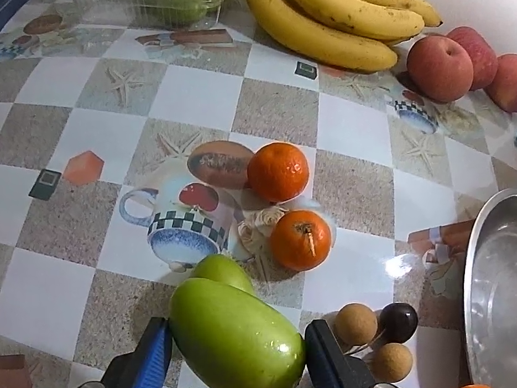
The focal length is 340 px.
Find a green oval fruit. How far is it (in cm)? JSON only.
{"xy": [242, 347], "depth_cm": 10.3}
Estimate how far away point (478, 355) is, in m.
0.20
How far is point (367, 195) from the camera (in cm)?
24.3
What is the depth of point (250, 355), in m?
0.10
